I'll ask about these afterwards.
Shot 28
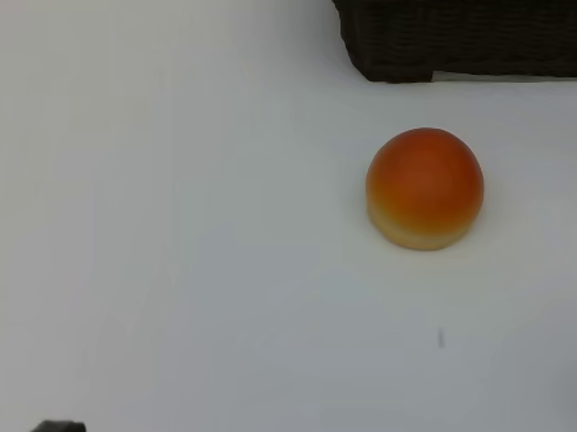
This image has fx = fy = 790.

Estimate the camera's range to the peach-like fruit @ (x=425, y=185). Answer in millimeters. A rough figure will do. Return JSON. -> {"answer_mm": 421}
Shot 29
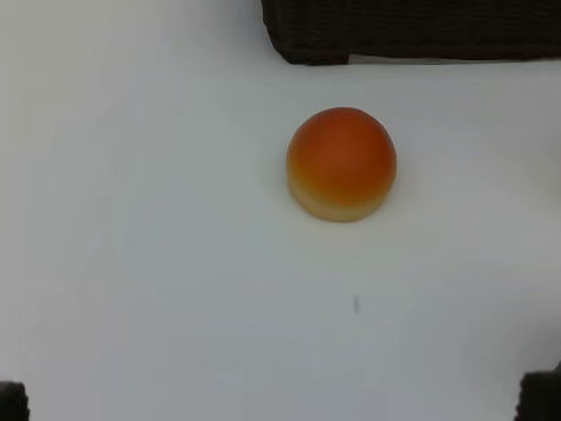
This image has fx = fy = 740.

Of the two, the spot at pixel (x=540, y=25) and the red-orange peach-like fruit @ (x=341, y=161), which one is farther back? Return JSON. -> {"answer": "spot at pixel (x=540, y=25)"}
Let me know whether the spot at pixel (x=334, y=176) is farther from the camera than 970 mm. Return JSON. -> {"answer": false}
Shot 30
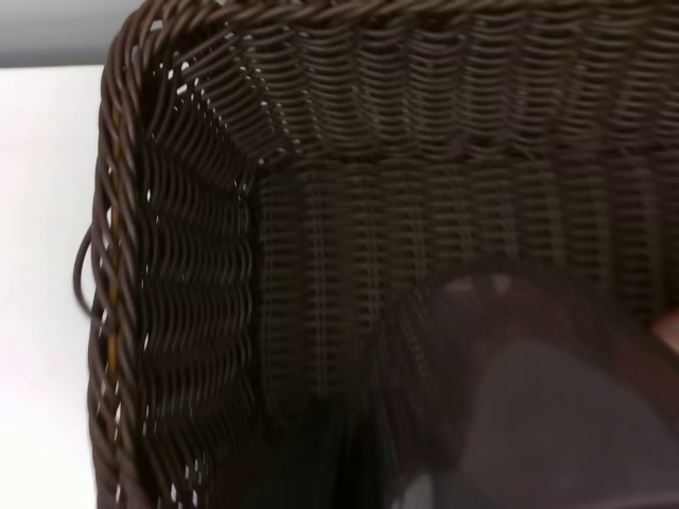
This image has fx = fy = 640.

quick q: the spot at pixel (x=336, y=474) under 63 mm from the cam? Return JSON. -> {"answer": false}
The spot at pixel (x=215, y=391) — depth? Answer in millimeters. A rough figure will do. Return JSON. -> {"answer_mm": 264}
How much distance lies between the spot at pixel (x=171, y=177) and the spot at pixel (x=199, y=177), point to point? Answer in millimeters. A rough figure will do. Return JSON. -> {"answer_mm": 22}
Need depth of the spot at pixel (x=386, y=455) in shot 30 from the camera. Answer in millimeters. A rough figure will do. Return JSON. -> {"answer_mm": 99}
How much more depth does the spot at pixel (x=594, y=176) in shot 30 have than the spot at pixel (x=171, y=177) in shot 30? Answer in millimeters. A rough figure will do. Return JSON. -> {"answer_mm": 41}
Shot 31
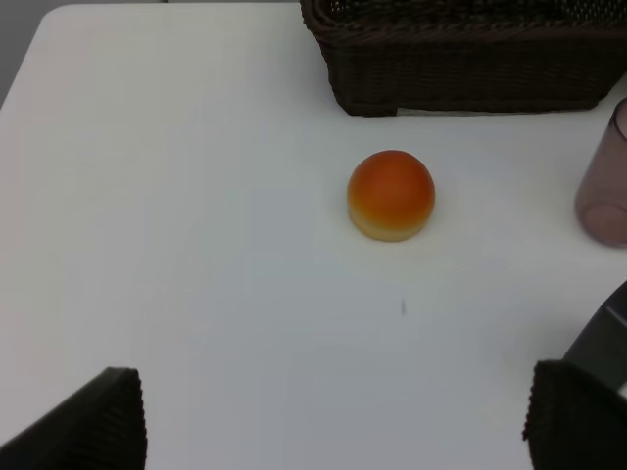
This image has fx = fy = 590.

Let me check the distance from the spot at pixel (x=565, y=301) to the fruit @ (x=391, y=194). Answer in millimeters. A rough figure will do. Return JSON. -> {"answer_mm": 145}
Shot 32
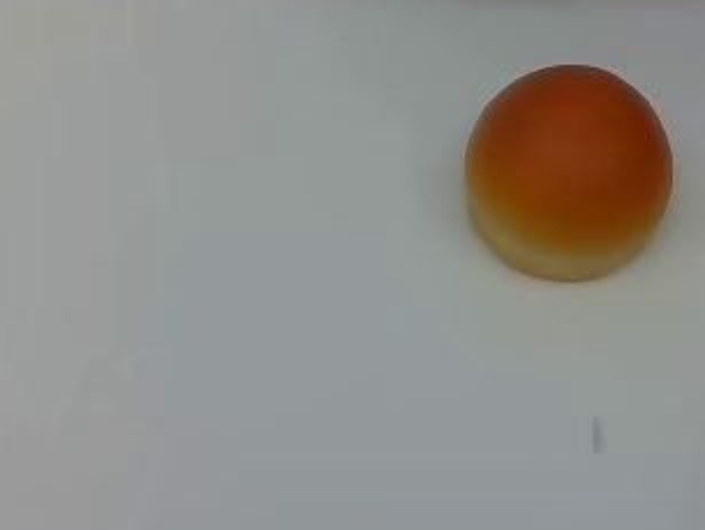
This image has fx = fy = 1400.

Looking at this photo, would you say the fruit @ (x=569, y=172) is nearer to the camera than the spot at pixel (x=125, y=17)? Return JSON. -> {"answer": true}
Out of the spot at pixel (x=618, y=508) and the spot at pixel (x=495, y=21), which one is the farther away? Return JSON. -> {"answer": "spot at pixel (x=495, y=21)"}
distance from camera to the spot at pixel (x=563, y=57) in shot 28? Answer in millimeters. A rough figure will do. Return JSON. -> {"answer_mm": 499}
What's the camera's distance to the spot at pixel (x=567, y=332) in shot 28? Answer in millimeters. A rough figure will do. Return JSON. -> {"answer_mm": 415}
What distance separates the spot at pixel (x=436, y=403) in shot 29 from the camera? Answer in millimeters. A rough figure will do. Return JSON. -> {"answer_mm": 391}
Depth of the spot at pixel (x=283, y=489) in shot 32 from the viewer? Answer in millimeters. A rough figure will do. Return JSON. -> {"answer_mm": 410}
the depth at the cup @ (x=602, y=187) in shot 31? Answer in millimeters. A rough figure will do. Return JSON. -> {"answer_mm": 412}
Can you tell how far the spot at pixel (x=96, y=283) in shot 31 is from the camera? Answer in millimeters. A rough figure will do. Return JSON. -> {"answer_mm": 428}
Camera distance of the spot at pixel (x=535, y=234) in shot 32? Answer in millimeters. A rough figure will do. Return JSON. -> {"answer_mm": 431}
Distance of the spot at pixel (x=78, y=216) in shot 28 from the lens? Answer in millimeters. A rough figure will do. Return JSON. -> {"answer_mm": 470}
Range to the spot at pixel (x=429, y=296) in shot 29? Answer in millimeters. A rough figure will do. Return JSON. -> {"answer_mm": 427}
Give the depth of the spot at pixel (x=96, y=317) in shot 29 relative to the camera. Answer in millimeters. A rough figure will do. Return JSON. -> {"answer_mm": 410}
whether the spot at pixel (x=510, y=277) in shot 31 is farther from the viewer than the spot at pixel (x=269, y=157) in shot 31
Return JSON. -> {"answer": false}
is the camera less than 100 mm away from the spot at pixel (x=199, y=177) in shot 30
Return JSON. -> {"answer": false}
